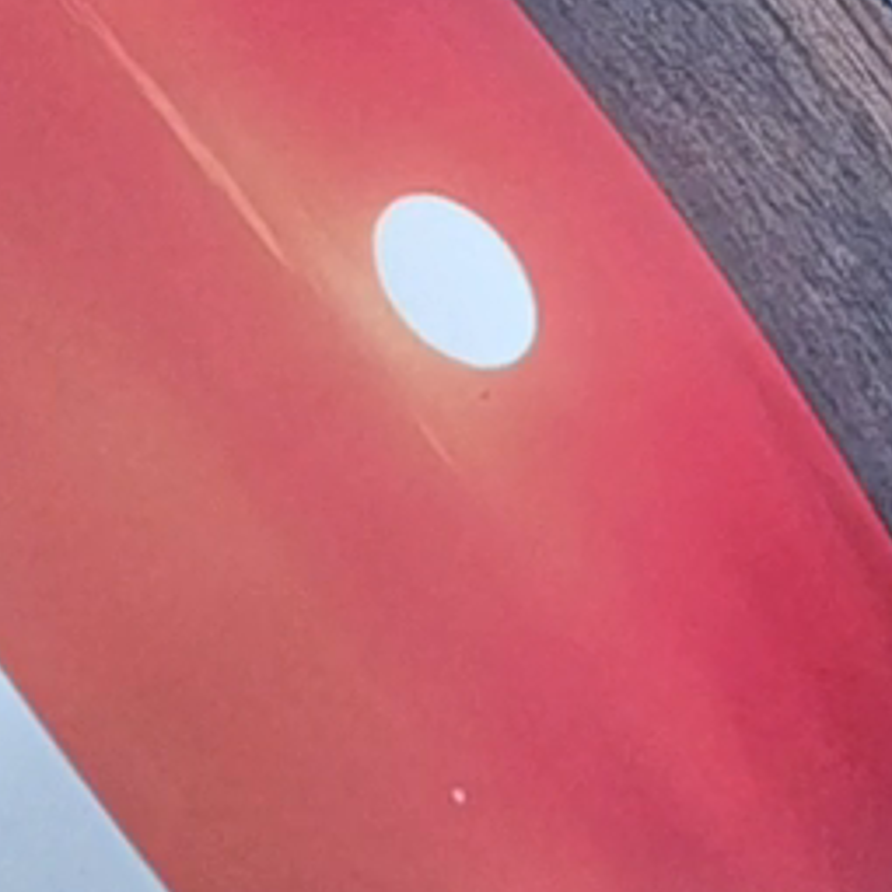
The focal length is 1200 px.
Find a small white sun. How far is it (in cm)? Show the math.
Pixel: (449, 267)
Edges: (399, 198), (510, 364)
Apparent size = √((510 - 399)² + (364 - 198)²) = 200 px
Physical size ≈ 2.7 cm
Depth = focal length × physical size / apparent size = 1200 × 2.7 / 200 = 16.2 cm
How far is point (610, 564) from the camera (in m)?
0.154
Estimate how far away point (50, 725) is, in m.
0.117
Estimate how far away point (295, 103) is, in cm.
15.2
